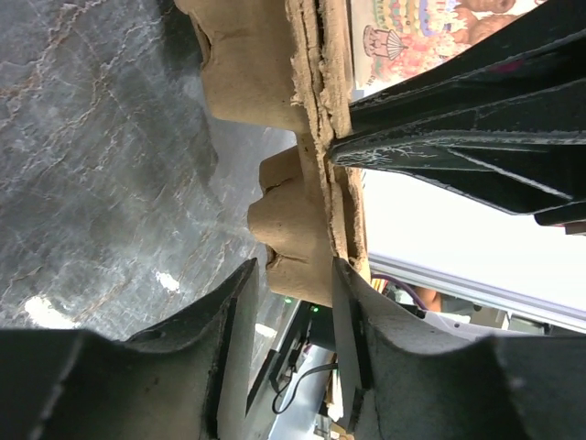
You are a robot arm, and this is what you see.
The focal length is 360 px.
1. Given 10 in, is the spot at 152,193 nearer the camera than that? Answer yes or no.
Yes
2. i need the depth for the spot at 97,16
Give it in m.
0.116 m
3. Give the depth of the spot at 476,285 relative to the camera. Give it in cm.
77.1 cm
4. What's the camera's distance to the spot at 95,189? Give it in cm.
13.1 cm
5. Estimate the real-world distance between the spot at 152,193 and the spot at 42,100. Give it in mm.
59 mm
